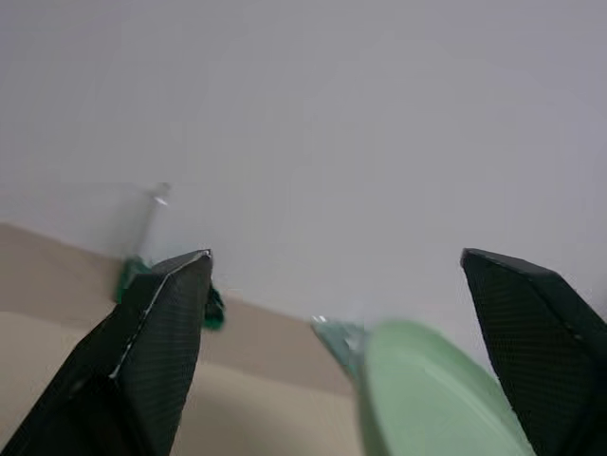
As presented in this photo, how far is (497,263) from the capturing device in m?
0.084

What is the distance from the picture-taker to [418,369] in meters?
0.257

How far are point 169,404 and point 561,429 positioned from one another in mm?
71

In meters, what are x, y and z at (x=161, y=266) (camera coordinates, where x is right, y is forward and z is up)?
(-0.031, 0.081, -0.008)

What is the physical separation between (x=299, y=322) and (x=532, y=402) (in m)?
0.667

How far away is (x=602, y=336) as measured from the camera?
6.0 centimetres

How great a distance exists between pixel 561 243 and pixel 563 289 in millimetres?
969

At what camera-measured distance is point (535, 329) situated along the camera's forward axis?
0.070 metres

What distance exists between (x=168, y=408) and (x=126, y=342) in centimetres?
2.1

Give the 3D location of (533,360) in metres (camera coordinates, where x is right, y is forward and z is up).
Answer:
(0.044, 0.071, -0.025)

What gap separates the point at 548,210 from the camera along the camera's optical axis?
0.825m

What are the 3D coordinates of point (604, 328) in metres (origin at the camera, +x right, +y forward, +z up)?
(0.050, 0.061, -0.016)

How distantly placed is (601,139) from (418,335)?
835 mm

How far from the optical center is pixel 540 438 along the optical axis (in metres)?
0.070

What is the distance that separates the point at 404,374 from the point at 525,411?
0.592 feet

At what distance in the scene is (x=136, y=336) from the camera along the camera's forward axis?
0.198 ft

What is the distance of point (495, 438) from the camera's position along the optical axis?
9.89 inches

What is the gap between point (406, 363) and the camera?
0.831 ft
